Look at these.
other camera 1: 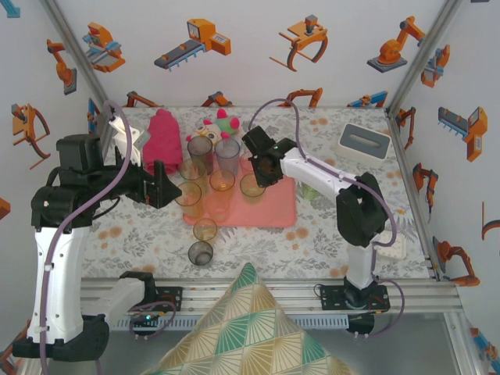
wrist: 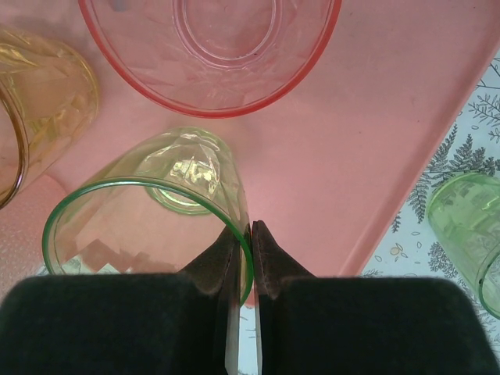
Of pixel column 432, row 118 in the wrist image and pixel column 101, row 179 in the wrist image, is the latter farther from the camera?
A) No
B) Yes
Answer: A)
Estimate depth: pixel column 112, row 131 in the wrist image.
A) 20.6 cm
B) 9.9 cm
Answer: A)
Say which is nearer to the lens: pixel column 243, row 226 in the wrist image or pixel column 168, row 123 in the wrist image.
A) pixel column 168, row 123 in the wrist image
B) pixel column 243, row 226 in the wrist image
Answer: B)
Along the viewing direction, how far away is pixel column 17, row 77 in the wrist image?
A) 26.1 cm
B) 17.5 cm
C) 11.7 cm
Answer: C)
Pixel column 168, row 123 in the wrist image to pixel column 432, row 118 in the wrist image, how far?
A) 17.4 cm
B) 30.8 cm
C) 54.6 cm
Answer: A)
